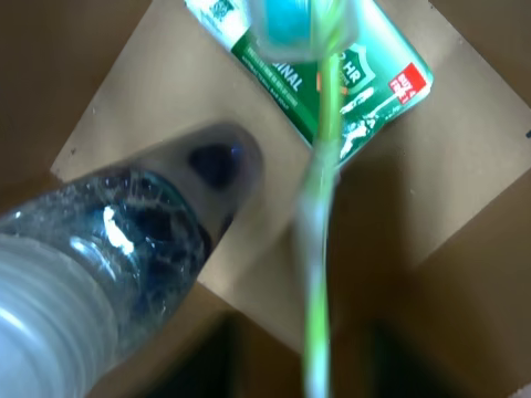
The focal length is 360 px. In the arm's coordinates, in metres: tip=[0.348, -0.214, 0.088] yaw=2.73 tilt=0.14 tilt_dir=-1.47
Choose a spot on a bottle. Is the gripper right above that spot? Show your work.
Bottle: at (74, 271)
Going straight down, the gripper lands at: (316, 205)
Offset right in the picture ~ -0.047 m
Offset up in the picture ~ 0.023 m (as if seen from straight overhead; perspective puts the point's pixel below the landing spot)
Picture right, in the arm's axes = (cos(yaw), sin(yaw)) = (cos(2.73), sin(2.73)) = (-0.916, 0.400)
Picture up, in the arm's axes = (-sin(yaw), cos(yaw)) = (-0.400, -0.916)
Move = offset right * picture right + offset up * picture up = -0.047 * (-0.916, 0.400) + 0.023 * (-0.400, -0.916) = (0.034, -0.040) m
Target = tip + move = (0.348, -0.214) + (0.034, -0.040) = (0.382, -0.254) m
Distance to move = sqrt(0.034**2 + (-0.040)**2) = 0.052 m
Lined up (within 0.02 m)? 0.052 >= 0.02, so no
